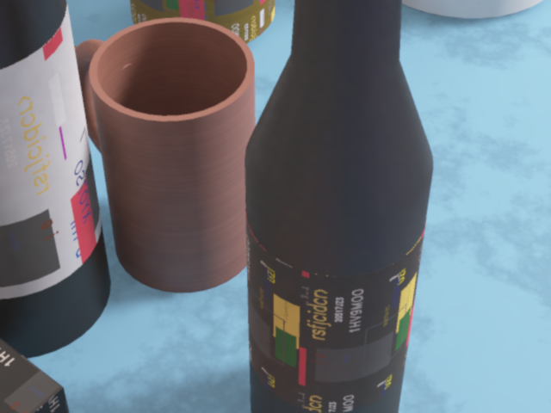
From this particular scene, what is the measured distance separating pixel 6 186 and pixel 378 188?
0.14 meters

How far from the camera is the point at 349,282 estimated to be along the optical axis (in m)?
0.35

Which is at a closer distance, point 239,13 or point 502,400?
point 502,400

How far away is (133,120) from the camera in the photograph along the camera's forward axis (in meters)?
0.42

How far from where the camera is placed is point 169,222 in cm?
46.1

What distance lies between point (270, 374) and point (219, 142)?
95 millimetres

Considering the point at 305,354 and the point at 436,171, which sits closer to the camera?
the point at 305,354

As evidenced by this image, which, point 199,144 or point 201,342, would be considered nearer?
point 199,144

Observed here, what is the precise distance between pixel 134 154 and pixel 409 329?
0.13 meters

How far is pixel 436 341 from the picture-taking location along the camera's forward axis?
1.557 feet

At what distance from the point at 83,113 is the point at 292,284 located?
11.9cm

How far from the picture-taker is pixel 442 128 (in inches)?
22.46

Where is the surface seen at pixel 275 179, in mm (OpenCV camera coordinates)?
(0, -8, 334)

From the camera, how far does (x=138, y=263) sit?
48.8cm

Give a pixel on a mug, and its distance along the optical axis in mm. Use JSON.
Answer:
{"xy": [172, 158], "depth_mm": 435}

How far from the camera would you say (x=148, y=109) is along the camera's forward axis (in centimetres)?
49.4

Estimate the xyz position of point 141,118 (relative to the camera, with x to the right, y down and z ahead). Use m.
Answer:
(-0.051, -0.034, 0.422)

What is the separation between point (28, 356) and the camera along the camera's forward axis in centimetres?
46.7
